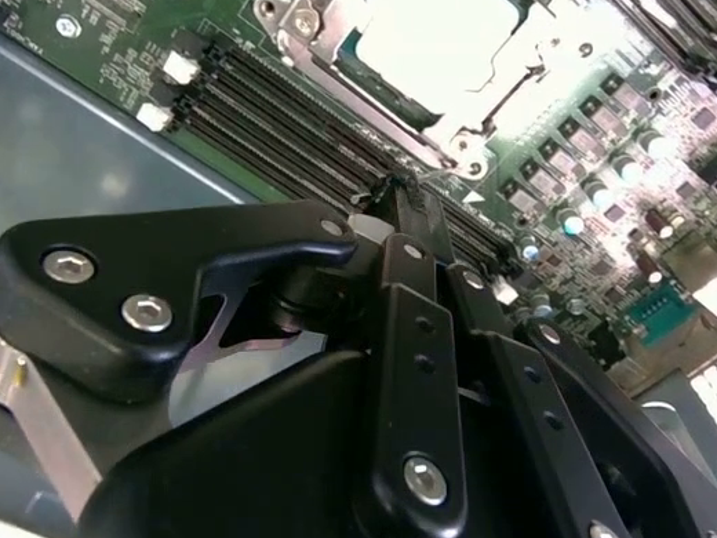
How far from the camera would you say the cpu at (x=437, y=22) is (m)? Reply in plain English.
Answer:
The cpu at (x=437, y=22) lies at roughly 0.174 metres from the camera.
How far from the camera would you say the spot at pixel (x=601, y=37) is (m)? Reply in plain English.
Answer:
The spot at pixel (x=601, y=37) lies at roughly 0.182 metres from the camera.
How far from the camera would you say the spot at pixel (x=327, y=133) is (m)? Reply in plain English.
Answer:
The spot at pixel (x=327, y=133) lies at roughly 0.204 metres from the camera.
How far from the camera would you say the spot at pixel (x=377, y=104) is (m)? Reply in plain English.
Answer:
The spot at pixel (x=377, y=104) lies at roughly 0.196 metres from the camera.
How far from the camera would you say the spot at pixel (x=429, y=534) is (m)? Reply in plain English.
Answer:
The spot at pixel (x=429, y=534) lies at roughly 0.061 metres from the camera.
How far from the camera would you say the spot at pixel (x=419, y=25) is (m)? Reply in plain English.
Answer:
The spot at pixel (x=419, y=25) lies at roughly 0.175 metres from the camera.
